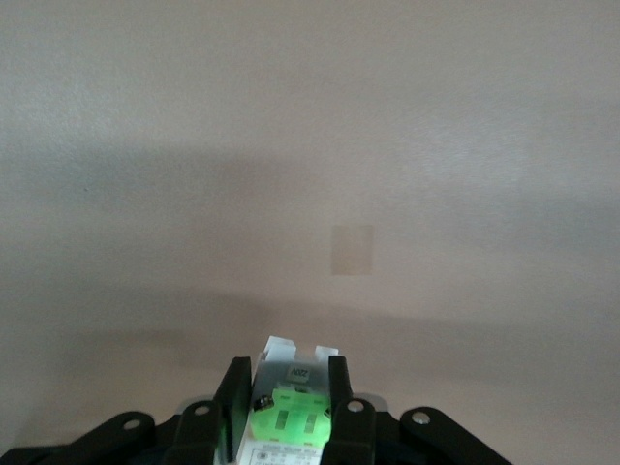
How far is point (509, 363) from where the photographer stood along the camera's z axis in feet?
0.757

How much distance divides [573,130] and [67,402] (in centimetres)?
33.9

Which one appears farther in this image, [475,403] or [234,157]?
[475,403]

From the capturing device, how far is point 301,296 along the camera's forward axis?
0.723 feet

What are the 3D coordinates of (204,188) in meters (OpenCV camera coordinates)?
(-0.060, -0.027, 0.209)

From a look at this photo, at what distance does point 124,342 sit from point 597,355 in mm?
290

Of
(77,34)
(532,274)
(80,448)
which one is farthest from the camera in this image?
(532,274)

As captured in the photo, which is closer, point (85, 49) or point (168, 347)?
point (85, 49)

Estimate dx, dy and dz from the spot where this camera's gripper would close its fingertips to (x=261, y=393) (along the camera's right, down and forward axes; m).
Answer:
(-0.011, 0.001, -0.014)

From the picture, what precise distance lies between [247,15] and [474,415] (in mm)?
269

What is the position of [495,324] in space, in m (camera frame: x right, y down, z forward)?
(0.110, 0.053, 0.226)

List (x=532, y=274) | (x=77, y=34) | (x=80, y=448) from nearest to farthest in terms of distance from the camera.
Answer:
(x=80, y=448), (x=77, y=34), (x=532, y=274)

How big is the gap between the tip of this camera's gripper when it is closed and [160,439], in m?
0.065

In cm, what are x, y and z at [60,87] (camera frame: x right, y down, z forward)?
(-13.4, -7.9, 19.8)

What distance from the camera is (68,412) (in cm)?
23.2

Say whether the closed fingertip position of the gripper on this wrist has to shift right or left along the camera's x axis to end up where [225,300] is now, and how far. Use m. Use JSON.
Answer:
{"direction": "left", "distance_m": 0.041}

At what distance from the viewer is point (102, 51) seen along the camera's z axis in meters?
0.195

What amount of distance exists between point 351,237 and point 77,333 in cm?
17.3

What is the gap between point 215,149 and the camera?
0.205m

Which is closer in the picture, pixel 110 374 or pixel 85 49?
pixel 85 49

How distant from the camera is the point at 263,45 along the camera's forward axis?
19.6 cm

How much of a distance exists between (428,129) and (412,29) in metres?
0.052

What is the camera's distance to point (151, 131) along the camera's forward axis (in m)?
0.203

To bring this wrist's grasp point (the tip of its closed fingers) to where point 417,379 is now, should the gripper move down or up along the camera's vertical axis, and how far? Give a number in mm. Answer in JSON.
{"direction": "down", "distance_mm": 26}

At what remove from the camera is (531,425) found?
23.8cm

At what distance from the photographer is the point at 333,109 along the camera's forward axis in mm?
202

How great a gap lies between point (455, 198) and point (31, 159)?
23.6 centimetres
